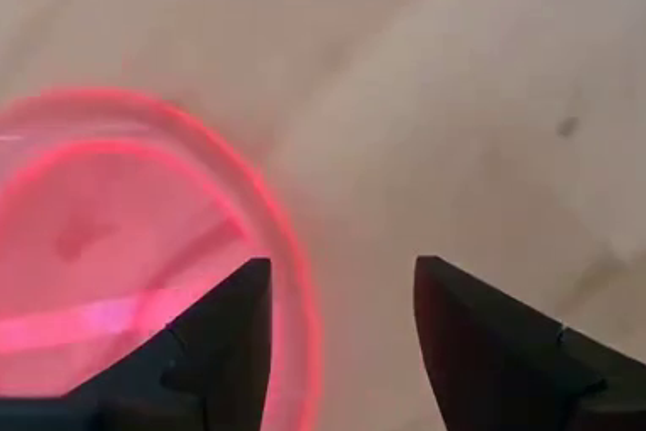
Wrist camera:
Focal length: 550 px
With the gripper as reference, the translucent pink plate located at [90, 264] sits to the left.
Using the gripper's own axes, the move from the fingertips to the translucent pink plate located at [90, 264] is 8.0 cm left, 3.4 cm down and 7.6 cm forward.
